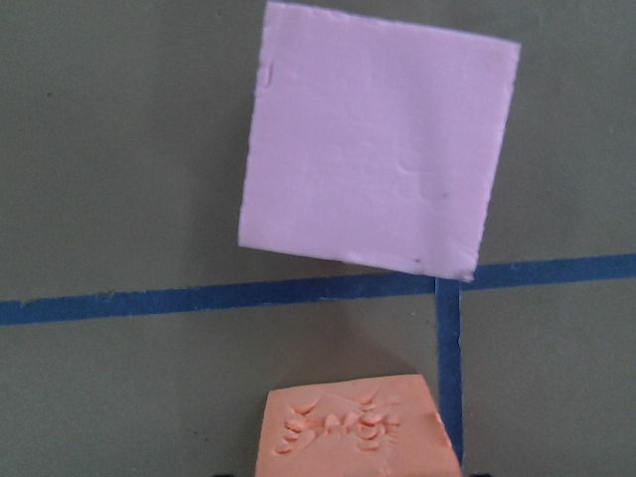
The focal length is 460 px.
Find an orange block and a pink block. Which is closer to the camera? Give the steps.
Orange block: at (354, 431), depth ≈ 14.6 cm
Pink block: at (378, 138), depth ≈ 11.3 cm
Comparison: 11.3 < 14.6
Answer: pink block
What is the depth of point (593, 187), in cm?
17.6
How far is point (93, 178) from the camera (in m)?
0.171
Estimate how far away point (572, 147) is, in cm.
17.4
